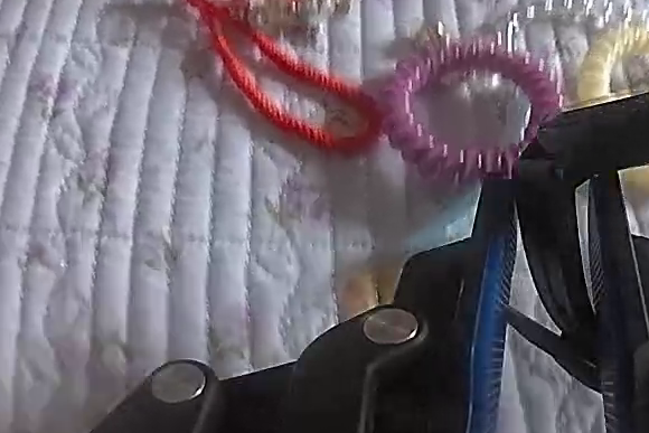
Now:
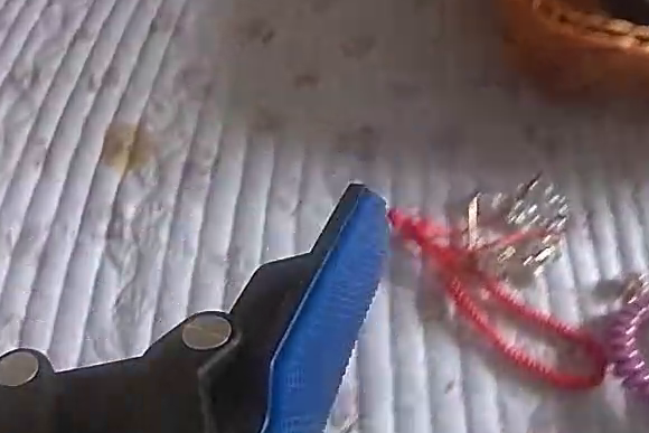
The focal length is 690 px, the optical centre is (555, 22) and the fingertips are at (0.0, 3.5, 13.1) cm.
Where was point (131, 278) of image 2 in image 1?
out of view
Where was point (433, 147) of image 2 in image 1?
out of view
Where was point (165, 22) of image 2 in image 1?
out of view
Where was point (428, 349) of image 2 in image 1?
[185, 108]
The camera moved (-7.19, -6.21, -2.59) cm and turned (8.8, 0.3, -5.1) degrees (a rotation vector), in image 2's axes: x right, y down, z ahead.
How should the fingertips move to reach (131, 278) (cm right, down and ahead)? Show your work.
Same point in image 1: out of view, so can't triangulate
Depth ~ 17.9 cm
Right of the camera ~ -13.5 cm
Down from the camera ~ 8.2 cm
Offset = (right, down, depth) - fingertips = (-13.5, 8.2, 17.9) - (0.0, 3.5, 13.1) = (-13.5, 4.7, 4.8) cm
Between the fingers? no
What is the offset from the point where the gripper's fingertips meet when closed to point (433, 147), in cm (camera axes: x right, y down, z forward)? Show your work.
Same point in image 1: out of view, so can't triangulate
Depth ~ 26.5 cm
Right of the camera ~ -4.8 cm
Down from the camera ~ 4.9 cm
Offset = (right, down, depth) - fingertips = (-4.8, 4.9, 26.5) - (0.0, 3.5, 13.1) = (-4.8, 1.4, 13.4) cm
Between the fingers? no
